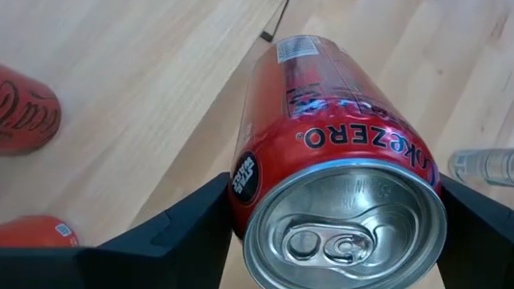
Q1. If the Coke can at [35, 230] and the cola can at [341, 223] swapped places, would the Coke can at [35, 230] end up closer to the camera than it is now?
A1. yes

Q2. If the red can at [18, 102] stays put and the cola can at [341, 223] is nudged sideways toward it, is the cola can at [341, 223] nudged right or left?
A2. left

Q3. If the Coke can at [35, 230] tows the cola can at [341, 223] behind it, which way is the pair heading in the image, right or left?
A3. left

Q4. Considering only the cola can at [341, 223] and the red can at [18, 102], is the cola can at [341, 223] in the background or the foreground?
A4. the foreground

Q5. To reach the Coke can at [35, 230] from the image centre, should the gripper move away from or towards the image's left edge?
A5. towards

